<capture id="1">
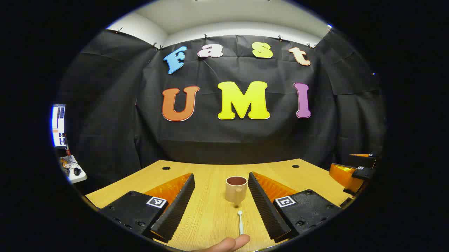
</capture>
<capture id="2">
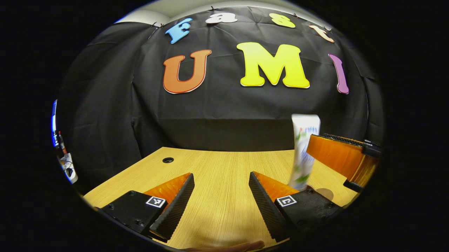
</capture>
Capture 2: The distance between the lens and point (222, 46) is 0.429 m.
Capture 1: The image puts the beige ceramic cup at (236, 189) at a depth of 0.288 m.
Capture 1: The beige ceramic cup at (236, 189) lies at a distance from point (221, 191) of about 0.139 m.
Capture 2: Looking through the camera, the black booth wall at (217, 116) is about 0.477 m away.
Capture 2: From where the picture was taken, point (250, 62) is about 0.417 m away.
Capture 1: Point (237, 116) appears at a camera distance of 0.695 m.
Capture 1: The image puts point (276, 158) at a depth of 0.688 m.
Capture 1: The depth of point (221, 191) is 0.387 m.
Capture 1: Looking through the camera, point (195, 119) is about 0.703 m away.
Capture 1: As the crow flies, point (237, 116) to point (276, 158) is 0.419 m.
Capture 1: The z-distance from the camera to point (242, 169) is 0.616 m.
